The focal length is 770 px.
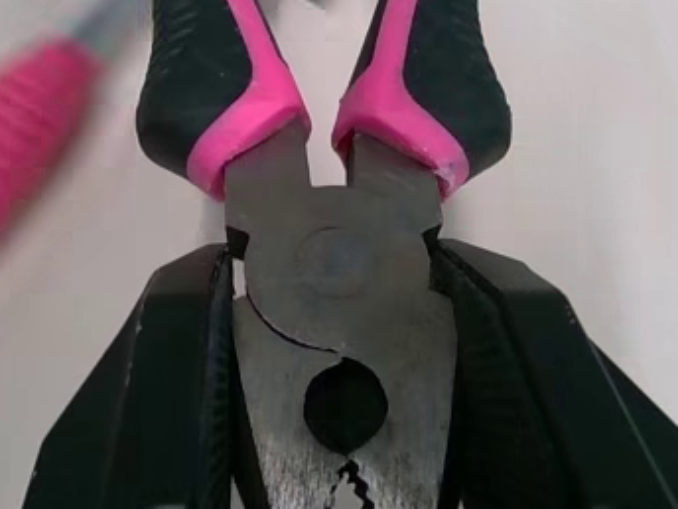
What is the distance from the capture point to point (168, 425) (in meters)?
0.06

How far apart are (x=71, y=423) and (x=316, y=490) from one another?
2.3cm

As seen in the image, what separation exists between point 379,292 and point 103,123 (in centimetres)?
8.8

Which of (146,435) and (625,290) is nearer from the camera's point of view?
(146,435)

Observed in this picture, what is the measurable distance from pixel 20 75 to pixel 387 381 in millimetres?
100

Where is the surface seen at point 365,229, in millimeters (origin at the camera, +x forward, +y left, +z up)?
(89, -3, 3)

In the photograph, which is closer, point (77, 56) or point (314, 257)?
point (314, 257)

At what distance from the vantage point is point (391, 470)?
7.4 centimetres

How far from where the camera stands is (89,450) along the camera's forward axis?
0.203 feet

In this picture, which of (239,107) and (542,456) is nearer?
(542,456)

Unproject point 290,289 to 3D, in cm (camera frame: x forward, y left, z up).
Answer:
(8.2, 0.6, -0.4)

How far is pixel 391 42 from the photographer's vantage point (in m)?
0.10

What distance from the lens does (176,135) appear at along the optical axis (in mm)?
93

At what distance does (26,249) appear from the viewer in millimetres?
131

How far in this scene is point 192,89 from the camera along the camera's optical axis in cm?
9.3

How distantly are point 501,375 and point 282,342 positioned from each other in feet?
0.07

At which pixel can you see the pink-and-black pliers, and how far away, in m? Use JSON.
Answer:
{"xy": [332, 263], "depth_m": 0.085}

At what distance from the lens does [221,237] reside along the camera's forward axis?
0.454 ft
